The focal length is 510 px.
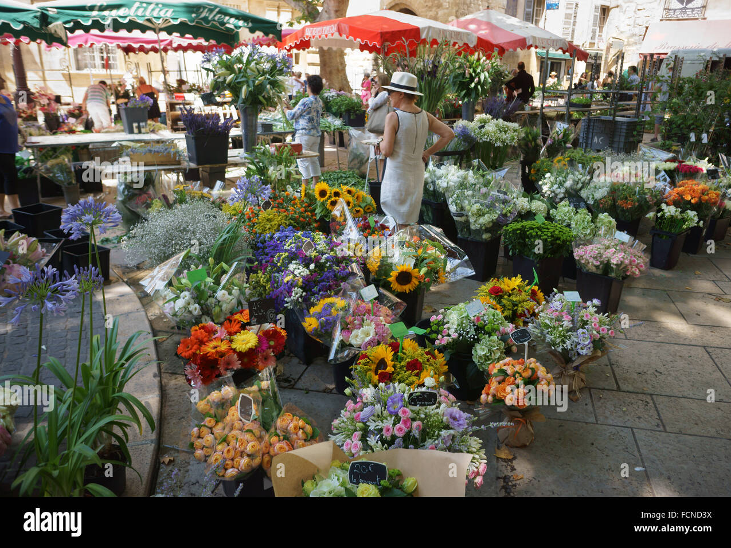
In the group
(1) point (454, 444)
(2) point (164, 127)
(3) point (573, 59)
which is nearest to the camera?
(1) point (454, 444)

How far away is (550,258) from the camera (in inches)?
170

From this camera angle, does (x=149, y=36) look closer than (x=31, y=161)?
No

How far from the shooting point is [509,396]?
243cm

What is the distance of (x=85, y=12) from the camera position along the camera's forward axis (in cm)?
637

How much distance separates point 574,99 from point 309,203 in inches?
526

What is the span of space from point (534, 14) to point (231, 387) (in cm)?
2958

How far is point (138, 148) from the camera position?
17.5 feet

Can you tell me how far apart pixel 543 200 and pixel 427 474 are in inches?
176

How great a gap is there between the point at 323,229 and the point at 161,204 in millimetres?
1541

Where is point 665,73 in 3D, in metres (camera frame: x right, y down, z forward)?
(7.29, -4.87, 12.26)

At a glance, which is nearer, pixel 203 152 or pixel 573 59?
pixel 203 152

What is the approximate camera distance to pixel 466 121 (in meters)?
6.62

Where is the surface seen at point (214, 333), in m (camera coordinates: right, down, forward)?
(-0.75, 0.30, 2.52)

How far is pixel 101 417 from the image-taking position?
2.12 meters

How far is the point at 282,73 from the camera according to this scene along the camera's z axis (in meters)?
5.33

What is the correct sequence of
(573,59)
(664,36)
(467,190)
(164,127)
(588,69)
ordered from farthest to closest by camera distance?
(588,69) > (664,36) > (573,59) > (164,127) > (467,190)

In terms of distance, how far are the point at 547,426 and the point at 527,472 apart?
438 mm

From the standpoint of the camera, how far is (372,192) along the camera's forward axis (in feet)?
21.0

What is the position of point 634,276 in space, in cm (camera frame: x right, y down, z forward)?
(213, 2, 400)

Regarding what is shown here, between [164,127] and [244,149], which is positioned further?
[164,127]

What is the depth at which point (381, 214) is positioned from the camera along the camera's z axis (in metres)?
6.32

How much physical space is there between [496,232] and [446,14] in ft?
57.1
